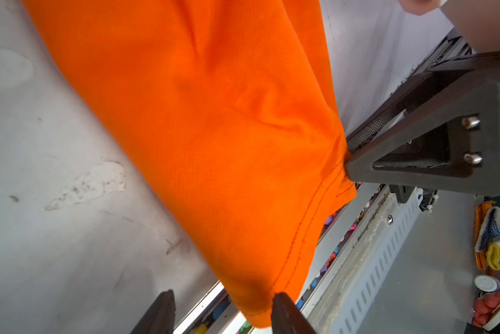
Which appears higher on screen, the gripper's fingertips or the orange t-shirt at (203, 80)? The orange t-shirt at (203, 80) is higher in the camera image.
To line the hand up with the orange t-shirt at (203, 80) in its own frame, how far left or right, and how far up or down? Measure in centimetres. The gripper should go 1.1 centimetres left and 8.5 centimetres up.
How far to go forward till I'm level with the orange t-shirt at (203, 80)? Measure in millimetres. It's 45 millimetres.
